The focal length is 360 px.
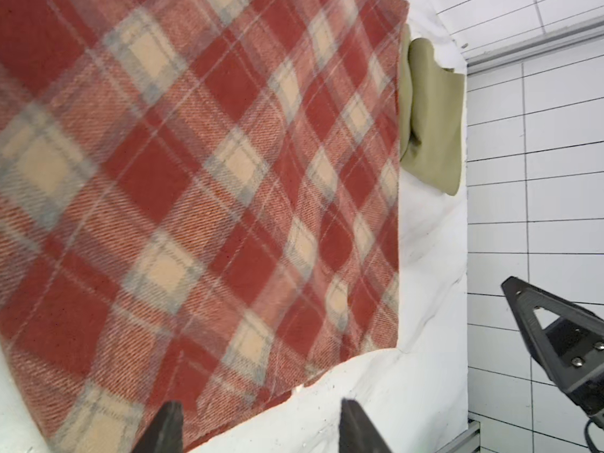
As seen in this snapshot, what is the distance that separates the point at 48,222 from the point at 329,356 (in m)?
0.274

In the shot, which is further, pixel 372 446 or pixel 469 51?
pixel 469 51

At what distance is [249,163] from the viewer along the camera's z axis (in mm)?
284

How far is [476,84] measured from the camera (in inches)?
33.50

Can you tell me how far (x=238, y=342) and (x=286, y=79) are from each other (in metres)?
0.221

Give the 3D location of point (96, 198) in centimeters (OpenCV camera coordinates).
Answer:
(-11.7, -1.5, 19.3)

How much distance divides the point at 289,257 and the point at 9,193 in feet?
0.699

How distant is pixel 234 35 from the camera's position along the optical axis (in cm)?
27.4

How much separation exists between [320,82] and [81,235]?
0.917ft

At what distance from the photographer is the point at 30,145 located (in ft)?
0.551

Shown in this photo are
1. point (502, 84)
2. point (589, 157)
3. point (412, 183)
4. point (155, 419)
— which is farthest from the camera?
point (502, 84)

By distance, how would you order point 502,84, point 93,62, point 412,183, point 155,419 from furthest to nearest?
point 502,84
point 412,183
point 93,62
point 155,419

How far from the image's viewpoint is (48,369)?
173 millimetres

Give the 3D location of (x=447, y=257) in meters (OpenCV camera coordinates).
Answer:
(0.258, 0.050, 0.705)

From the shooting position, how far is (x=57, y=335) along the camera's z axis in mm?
175

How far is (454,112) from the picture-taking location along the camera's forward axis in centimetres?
64.9

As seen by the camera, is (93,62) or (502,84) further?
(502,84)

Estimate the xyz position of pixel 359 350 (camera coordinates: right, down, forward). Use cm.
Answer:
(5.8, 12.3, 40.5)

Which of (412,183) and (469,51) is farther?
(469,51)

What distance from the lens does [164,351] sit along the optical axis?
0.740 ft

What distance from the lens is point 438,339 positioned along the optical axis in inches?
25.72

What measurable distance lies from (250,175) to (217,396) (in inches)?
6.13

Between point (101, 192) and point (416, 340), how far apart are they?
1.648 ft
